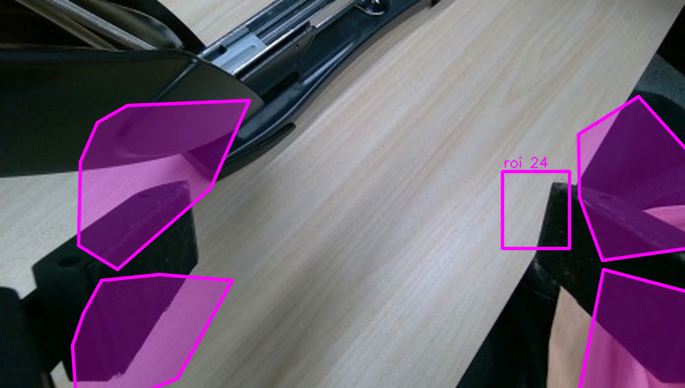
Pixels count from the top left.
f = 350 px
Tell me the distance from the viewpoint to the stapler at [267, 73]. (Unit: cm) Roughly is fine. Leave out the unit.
15
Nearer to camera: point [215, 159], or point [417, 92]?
point [215, 159]
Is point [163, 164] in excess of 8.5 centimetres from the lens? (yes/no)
yes
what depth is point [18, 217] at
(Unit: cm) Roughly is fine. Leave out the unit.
15
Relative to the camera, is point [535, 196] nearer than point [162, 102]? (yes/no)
no
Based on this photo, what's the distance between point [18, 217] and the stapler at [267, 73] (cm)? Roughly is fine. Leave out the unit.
12
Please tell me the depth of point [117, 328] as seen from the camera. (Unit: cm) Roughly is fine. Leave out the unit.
6
